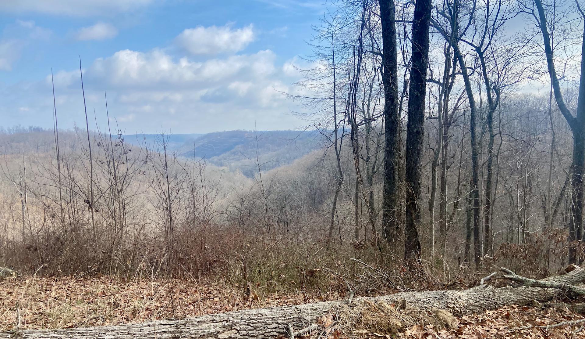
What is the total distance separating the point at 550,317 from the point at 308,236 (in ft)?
16.5

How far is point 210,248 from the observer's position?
6.75 m

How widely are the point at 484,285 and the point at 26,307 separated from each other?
667 cm

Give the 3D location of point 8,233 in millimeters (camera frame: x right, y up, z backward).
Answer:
(-6692, -1503, -7641)

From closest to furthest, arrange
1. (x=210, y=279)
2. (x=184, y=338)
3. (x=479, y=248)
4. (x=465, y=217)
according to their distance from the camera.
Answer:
1. (x=184, y=338)
2. (x=210, y=279)
3. (x=479, y=248)
4. (x=465, y=217)

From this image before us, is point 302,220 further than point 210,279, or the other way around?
point 302,220

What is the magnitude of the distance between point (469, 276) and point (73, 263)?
7.59 metres

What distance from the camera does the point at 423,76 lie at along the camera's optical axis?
6.30 m

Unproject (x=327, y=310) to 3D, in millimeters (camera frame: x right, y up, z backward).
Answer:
(405, -1611, -3695)

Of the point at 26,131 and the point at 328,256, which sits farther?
the point at 26,131

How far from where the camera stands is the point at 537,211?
55.8ft

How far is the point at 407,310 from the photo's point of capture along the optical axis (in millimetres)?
3824

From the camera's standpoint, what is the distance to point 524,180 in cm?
1313

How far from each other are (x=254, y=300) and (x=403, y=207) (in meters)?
3.58

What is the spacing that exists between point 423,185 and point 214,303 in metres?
9.14

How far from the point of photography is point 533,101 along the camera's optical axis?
2391 cm

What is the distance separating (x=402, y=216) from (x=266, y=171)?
53646 millimetres

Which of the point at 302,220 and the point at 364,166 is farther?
the point at 364,166

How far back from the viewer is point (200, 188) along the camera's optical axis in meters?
7.41

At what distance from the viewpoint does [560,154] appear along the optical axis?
13078 mm

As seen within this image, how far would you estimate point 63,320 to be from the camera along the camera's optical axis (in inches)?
160

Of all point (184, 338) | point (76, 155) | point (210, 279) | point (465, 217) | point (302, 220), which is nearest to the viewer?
point (184, 338)

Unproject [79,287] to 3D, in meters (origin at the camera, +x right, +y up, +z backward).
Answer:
(-3.83, -2.12, -5.83)
